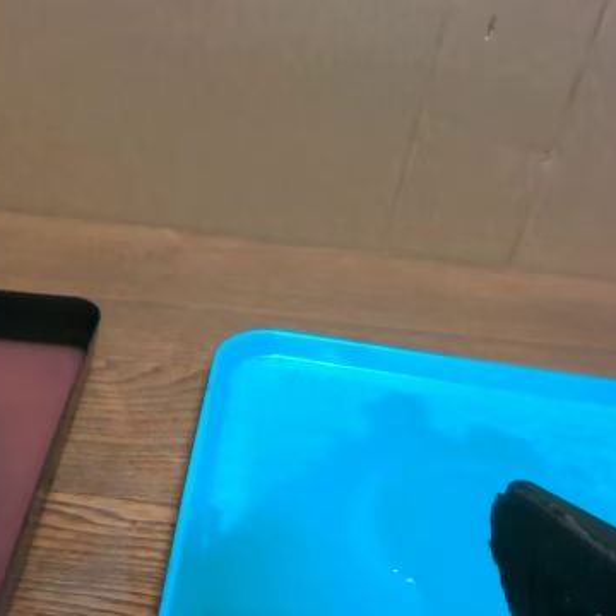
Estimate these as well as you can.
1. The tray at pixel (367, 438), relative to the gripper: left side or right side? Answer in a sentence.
With the gripper as reference, the tray at pixel (367, 438) sits to the right.
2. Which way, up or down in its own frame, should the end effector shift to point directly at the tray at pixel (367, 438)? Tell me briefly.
Go down.
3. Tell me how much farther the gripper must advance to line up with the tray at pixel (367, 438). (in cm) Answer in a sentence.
The fingertips would draw even with the tray at pixel (367, 438) after a forward move of 21.1 cm.
